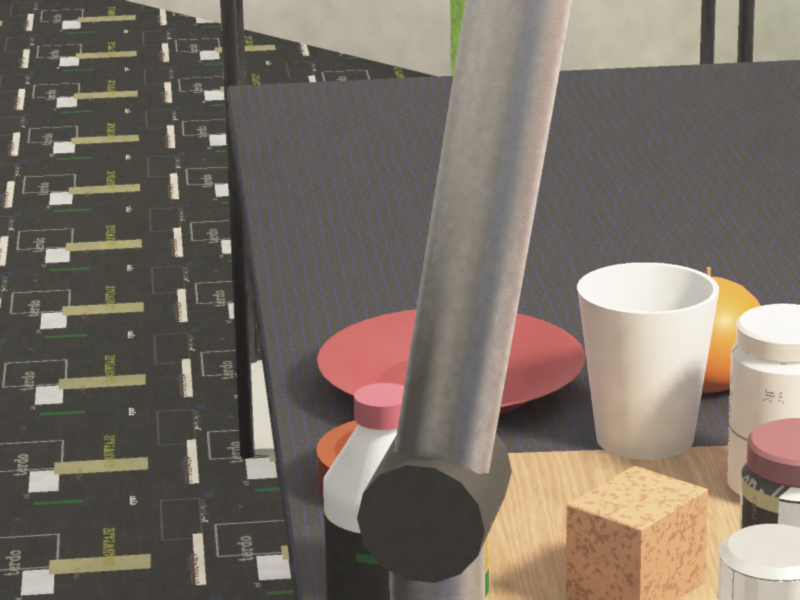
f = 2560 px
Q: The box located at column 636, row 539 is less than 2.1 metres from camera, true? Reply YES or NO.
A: YES
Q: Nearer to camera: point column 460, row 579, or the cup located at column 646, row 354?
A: point column 460, row 579
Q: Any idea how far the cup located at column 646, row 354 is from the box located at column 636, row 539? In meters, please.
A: 0.20 metres
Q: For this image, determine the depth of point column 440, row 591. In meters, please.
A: 1.20 metres
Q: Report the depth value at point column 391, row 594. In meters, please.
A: 1.22 metres
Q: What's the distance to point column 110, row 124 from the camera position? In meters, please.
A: 4.40 metres
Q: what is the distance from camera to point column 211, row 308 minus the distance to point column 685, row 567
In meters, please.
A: 2.17 metres
